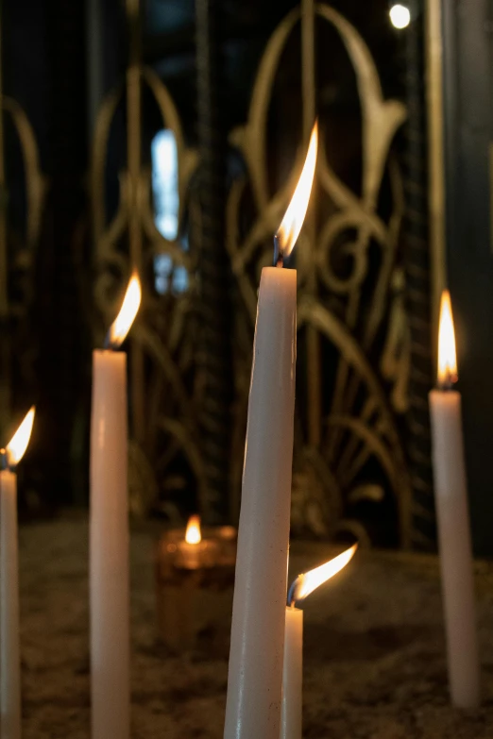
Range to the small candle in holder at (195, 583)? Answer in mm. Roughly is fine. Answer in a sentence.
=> I'd estimate 679 millimeters.
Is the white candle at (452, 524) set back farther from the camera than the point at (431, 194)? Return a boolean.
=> False
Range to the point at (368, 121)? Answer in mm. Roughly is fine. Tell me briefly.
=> Depth: 954 millimeters.
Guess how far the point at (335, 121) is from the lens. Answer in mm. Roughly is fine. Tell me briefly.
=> Roughly 977 millimeters.
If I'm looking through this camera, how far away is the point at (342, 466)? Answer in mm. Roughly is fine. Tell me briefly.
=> Close to 982 millimeters.
